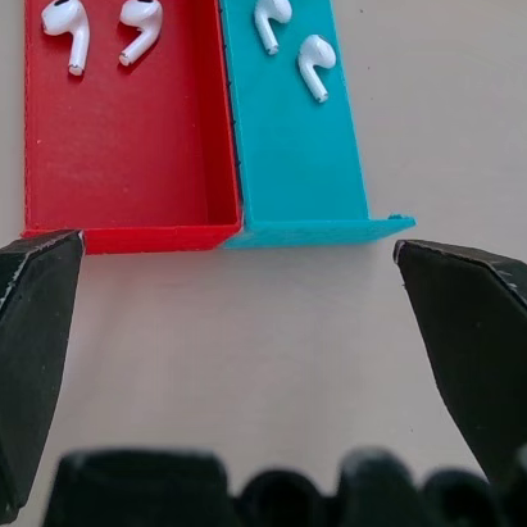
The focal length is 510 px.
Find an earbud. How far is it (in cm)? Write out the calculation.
Pixel: (66, 14)
Endpoints: (53, 2), (87, 55)
Apparent span = sqrt((87 - 53)^2 + (55 - 2)^2) = 63 px
Physical span: about 2.4 cm
Depth = focal length * physical span / apparent span = 510 * 2.4 / 63 = 19.4 cm
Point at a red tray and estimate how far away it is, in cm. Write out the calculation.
Pixel: (131, 164)
Endpoints: (25, 82), (225, 80)
Apparent span = sqrt((225 - 25)^2 + (82 - 80)^2) = 200 px
Physical span: about 7.9 cm
Depth = focal length * physical span / apparent span = 510 * 7.9 / 200 = 20.1 cm
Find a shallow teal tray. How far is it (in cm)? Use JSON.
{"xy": [299, 162], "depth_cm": 22.5}
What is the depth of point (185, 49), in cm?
22.6
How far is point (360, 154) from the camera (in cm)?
24.0
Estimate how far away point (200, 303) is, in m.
0.196
